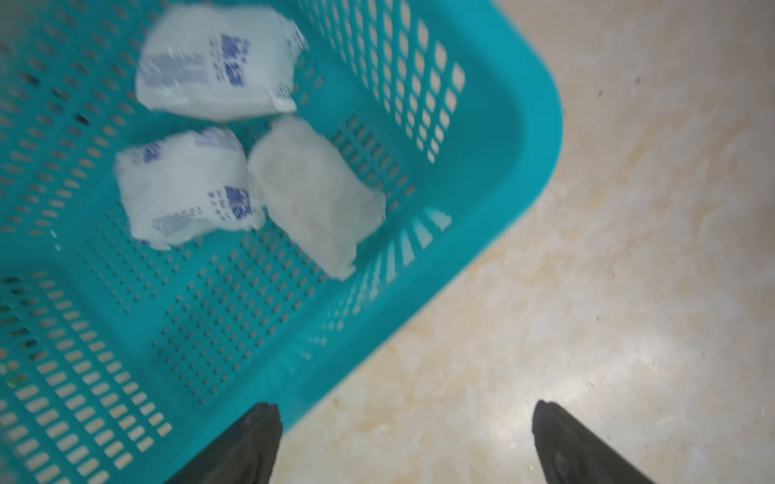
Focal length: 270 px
Q1. How far to the side of the end effector does the teal basket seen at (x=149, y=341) lie?
A1. 208 mm left.

Q2. What planar move lines the claw up with the translucent white ice pack seen at (x=219, y=56), no forward motion?
A2. 103 mm left / 113 mm up.

Q3. Looking down the gripper's axis, how far ahead of the tips is the teal basket?
A3. Roughly 110 mm.

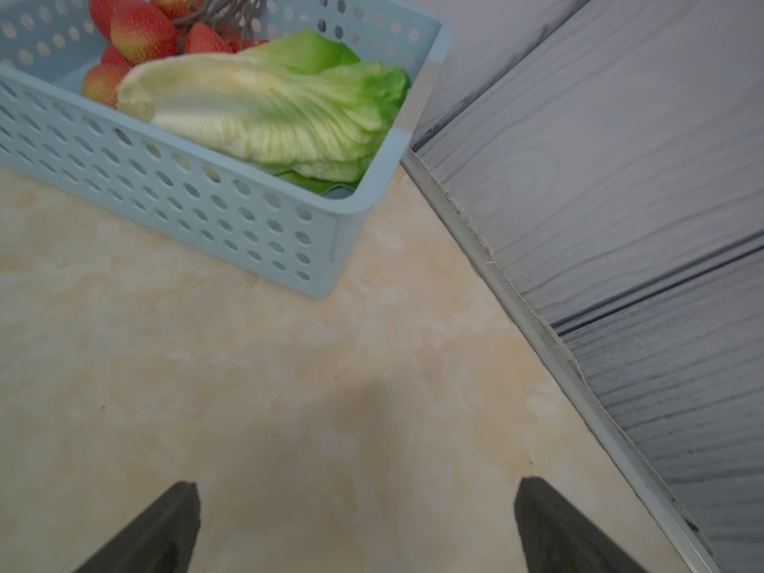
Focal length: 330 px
Q4. How far to the side of the end effector does the blue basket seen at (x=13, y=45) lie?
A4. 221 mm left.

Q5. What planar move lines the claw up with the leafy vegetable seen at (x=287, y=105), no forward motion?
A5. 37 mm left / 97 mm up.

Q6. Looking down the gripper's axis, how far ahead of the tips is the leafy vegetable seen at (x=287, y=105)?
A6. Roughly 136 mm.

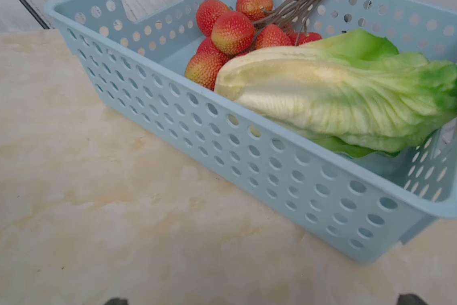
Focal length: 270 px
Q7. How far to the side of the end effector does the pale blue perforated basket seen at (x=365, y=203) lie?
A7. 50 mm right.

Q8. What planar move lines the claw up with the leafy vegetable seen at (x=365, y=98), no forward motion?
A8. 65 mm right / 37 mm up.

Q9. Looking down the gripper's axis, how far ahead of the tips is the pale blue perforated basket?
A9. Roughly 42 mm.

